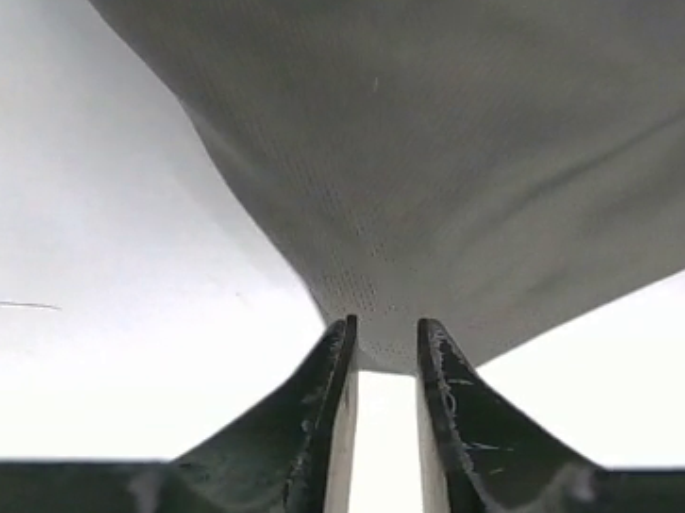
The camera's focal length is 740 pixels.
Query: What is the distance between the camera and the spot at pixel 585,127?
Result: 16.6 cm.
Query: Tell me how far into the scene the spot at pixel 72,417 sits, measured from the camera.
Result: 20.4 cm.
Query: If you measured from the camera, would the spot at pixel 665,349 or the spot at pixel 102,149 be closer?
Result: The spot at pixel 102,149.
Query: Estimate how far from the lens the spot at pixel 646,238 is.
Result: 18.9 cm.
